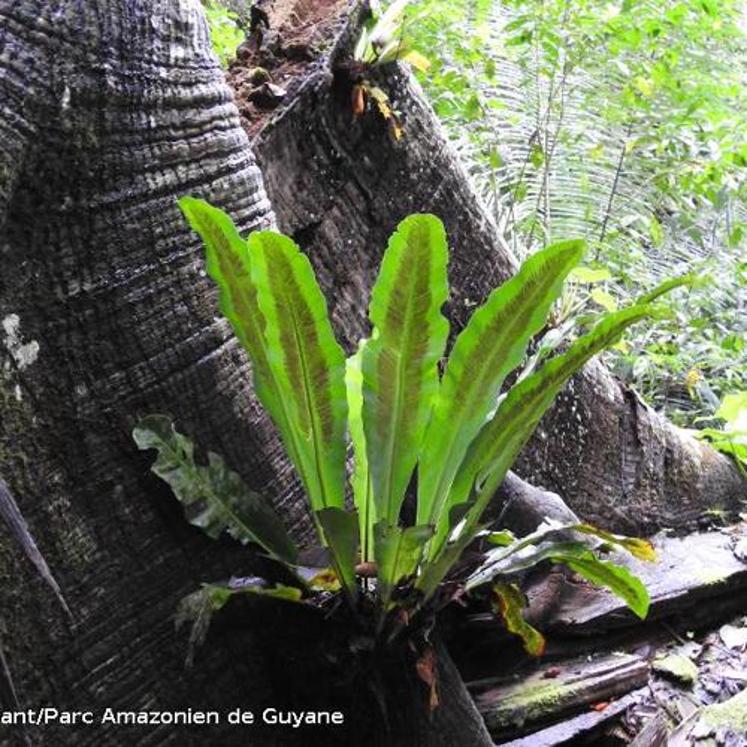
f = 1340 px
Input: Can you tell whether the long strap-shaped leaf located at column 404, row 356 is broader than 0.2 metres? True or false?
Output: False
